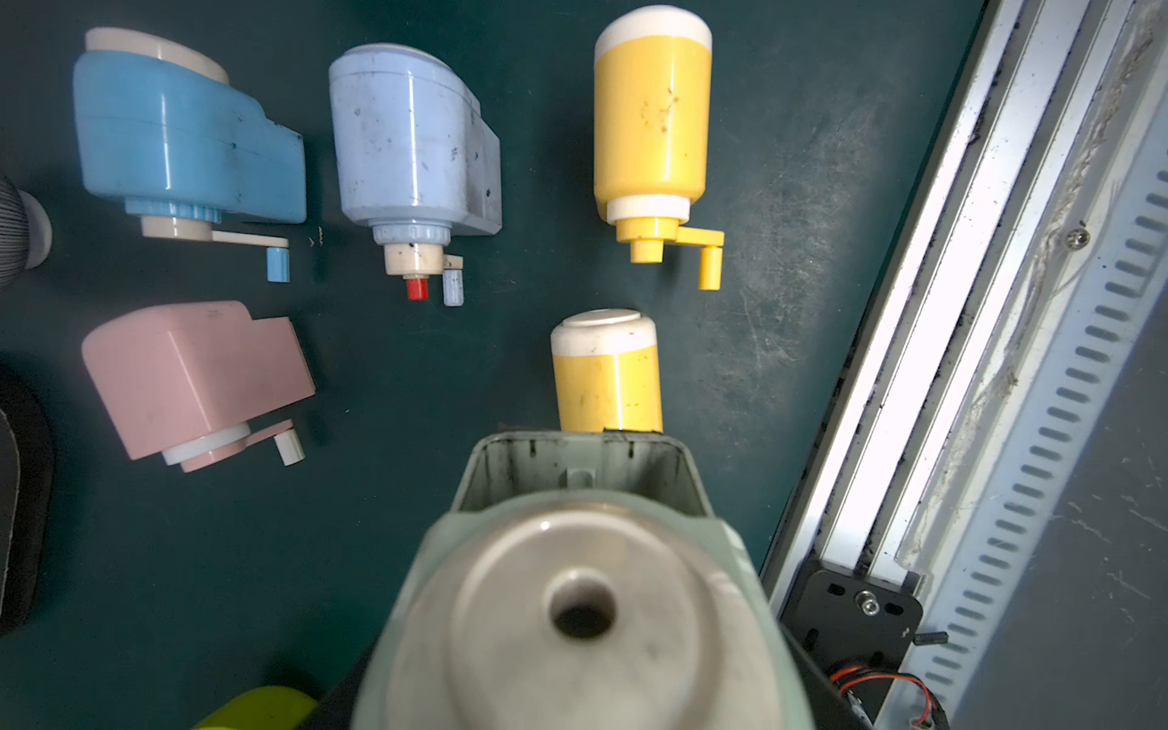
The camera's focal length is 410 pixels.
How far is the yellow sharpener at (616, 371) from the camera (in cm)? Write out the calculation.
Actual size ≈ 4.4 cm
Edge pixels: (555, 376), (658, 368)
Size in pixels = √((658 - 555)² + (376 - 368)²) = 103 px
Depth = focal length × actual size / size in pixels = 410 × 4.4 / 103 = 17.5 cm
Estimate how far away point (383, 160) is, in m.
0.159
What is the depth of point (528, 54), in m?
0.231
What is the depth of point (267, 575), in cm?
29.0
